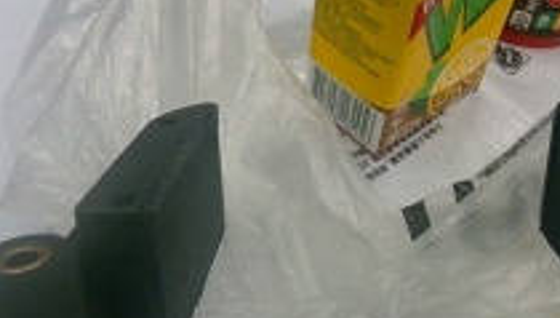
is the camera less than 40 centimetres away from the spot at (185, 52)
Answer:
Yes.
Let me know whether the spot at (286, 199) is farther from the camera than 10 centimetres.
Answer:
Yes.
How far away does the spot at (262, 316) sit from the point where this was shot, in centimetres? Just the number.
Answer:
12.6
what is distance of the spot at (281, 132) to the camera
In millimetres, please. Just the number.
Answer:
155
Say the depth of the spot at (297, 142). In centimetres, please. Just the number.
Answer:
15.2
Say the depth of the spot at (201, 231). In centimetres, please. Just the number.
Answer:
9.4
